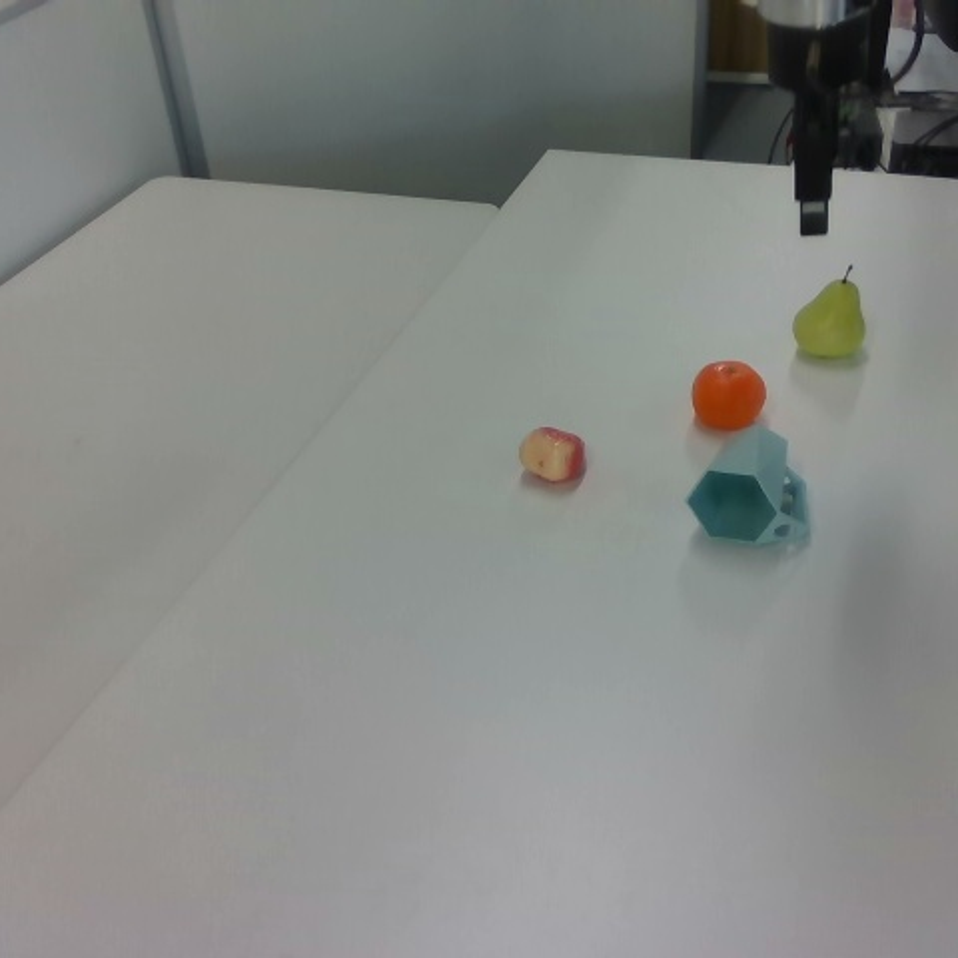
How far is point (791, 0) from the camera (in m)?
0.88
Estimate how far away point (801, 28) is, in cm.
91.4
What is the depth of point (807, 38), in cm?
89.9
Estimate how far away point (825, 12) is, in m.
0.88
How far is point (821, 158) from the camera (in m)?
0.92
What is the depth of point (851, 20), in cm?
90.2
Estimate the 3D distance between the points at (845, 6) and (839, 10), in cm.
0.5
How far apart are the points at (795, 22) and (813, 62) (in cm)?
3.2
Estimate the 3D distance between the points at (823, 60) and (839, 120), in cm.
5.8
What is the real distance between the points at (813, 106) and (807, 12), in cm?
7.6
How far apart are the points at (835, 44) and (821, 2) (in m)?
0.04
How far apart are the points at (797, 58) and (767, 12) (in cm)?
4.0
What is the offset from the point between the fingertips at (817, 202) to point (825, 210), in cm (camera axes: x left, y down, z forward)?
0.8, 1.8, -5.0
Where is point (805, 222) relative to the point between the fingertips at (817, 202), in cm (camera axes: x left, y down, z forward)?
2.3, 2.7, -4.7
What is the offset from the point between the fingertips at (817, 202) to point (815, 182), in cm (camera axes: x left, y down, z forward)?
2.3, 0.2, -7.9
